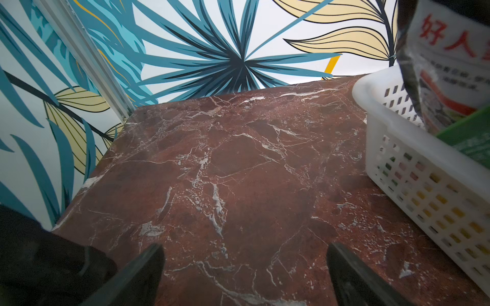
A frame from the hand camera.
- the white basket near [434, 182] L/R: right
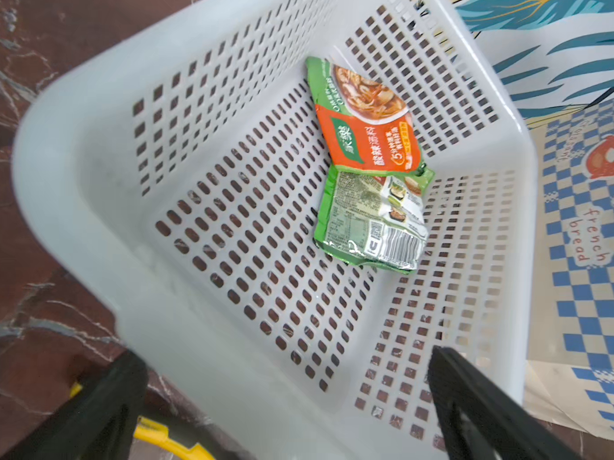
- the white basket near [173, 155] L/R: left
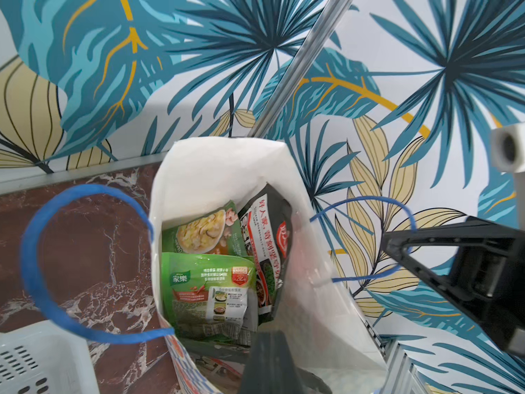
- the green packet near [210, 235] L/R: left
